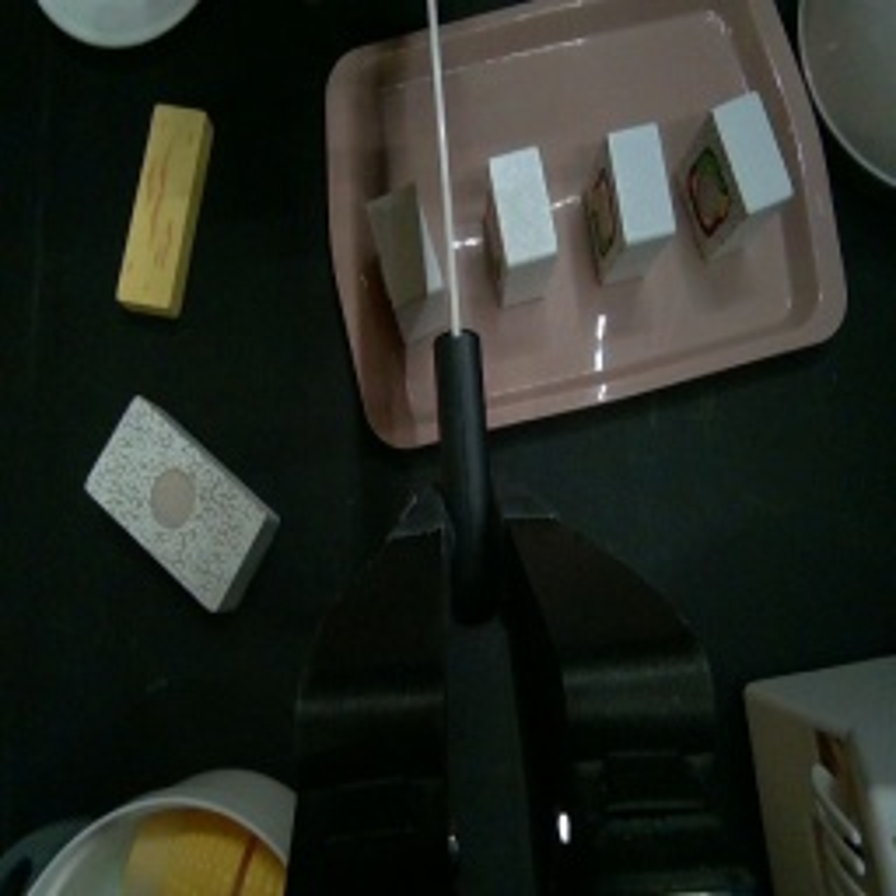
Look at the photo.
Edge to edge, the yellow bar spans 2.8 cm.
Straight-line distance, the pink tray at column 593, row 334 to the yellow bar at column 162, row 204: 20.4 cm.
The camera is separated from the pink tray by 24.6 cm.
